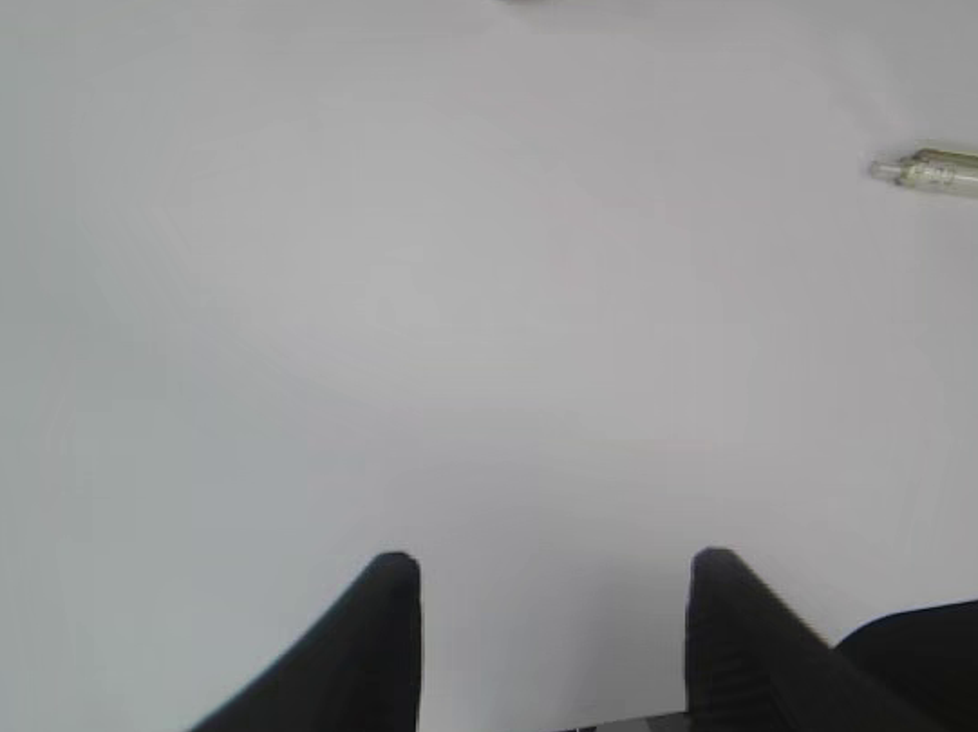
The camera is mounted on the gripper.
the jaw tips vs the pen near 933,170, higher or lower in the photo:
lower
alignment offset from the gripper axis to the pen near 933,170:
right: 6 inches; up: 1 inch
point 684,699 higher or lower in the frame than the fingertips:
lower
